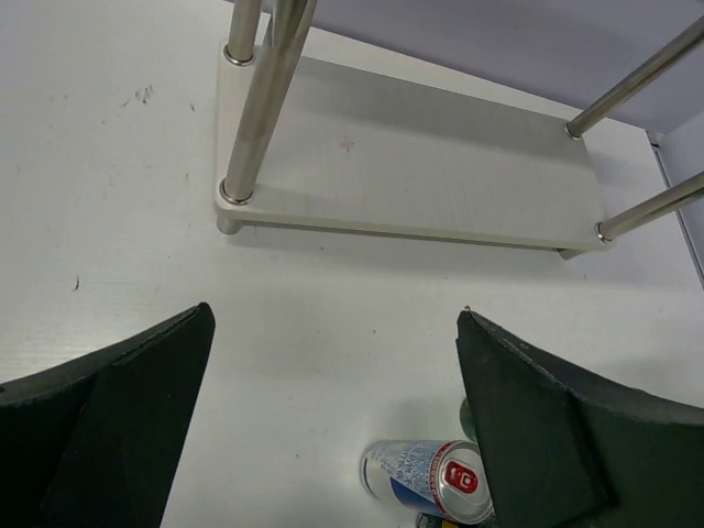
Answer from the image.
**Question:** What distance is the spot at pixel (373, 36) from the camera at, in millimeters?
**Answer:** 598 millimeters

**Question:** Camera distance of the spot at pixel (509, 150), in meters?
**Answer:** 0.537 meters

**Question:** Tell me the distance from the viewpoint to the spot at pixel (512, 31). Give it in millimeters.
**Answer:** 602 millimeters

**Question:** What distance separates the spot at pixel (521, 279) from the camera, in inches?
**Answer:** 21.9 inches

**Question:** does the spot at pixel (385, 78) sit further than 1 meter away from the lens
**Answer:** no

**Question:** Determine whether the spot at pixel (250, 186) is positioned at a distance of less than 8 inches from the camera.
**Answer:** no

